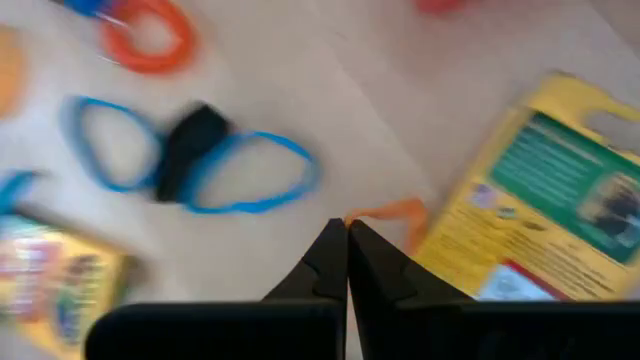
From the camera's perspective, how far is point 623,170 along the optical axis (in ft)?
0.416

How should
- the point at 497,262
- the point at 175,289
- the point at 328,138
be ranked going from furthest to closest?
the point at 175,289, the point at 328,138, the point at 497,262

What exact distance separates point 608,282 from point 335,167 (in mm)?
120

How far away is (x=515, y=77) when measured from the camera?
13.9 centimetres

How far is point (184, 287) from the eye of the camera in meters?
0.180

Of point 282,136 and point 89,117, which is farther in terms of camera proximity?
point 89,117

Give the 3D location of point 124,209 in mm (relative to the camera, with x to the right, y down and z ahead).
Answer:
(-113, 18, 188)

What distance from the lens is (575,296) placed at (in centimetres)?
12.9

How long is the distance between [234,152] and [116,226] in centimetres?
8.8

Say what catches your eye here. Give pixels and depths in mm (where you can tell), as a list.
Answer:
- thin orange band (393,212)
- crayon box (545,209): 132 mm
- black clip (195,158): 166 mm

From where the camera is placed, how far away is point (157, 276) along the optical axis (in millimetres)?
184

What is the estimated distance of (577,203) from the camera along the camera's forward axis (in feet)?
0.426

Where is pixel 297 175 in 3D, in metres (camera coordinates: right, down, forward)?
(-0.010, -0.001, 0.163)

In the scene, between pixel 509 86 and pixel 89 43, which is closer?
pixel 509 86

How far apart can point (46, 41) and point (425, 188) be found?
0.240 m

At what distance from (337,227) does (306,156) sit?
7.0cm

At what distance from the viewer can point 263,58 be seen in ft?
0.543

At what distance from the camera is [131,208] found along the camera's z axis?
0.187m
